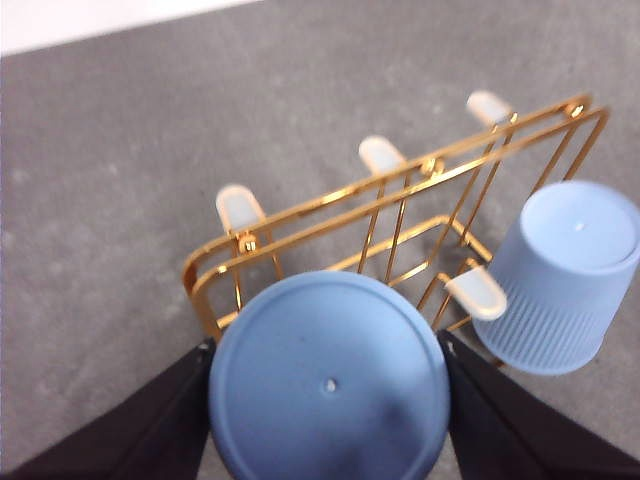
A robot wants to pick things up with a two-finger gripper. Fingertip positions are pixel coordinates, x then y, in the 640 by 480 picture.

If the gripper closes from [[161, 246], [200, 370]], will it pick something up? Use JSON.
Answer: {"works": false, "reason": "off_balance"}

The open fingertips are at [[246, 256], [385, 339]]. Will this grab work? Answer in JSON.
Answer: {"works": false, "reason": "finger_hits_object"}

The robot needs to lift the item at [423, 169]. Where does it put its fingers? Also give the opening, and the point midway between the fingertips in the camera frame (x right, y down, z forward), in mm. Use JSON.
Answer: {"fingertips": [[307, 221], [352, 273]], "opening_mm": 35, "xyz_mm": [1, 3, 213]}

